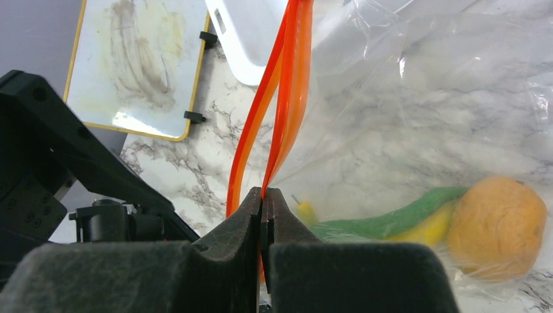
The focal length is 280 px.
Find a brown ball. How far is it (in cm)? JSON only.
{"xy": [500, 215], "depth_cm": 22.8}
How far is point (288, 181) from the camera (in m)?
0.40
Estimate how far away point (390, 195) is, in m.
0.32
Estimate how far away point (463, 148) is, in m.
0.29
